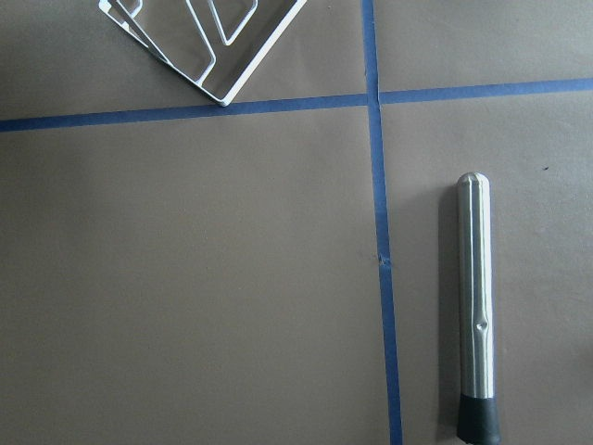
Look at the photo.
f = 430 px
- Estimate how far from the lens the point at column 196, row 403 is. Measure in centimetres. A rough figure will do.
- about 36 centimetres
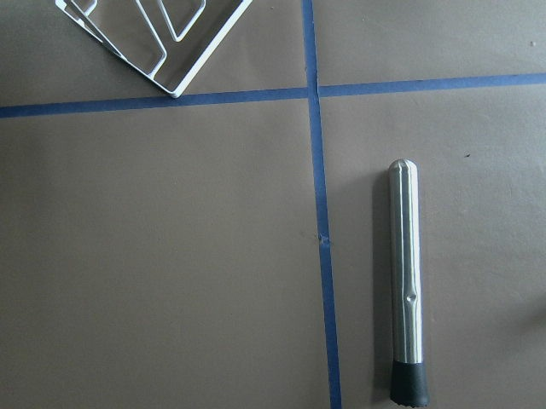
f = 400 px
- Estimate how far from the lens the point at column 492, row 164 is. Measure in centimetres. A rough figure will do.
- about 36 centimetres
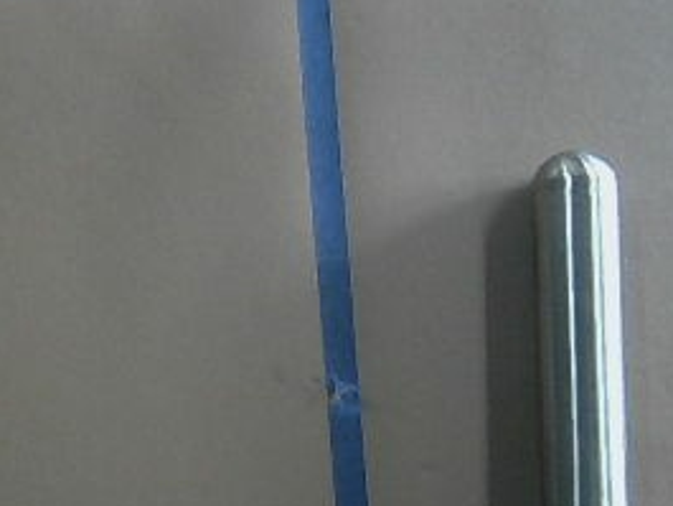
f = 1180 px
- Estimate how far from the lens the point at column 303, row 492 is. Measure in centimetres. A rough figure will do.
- about 36 centimetres
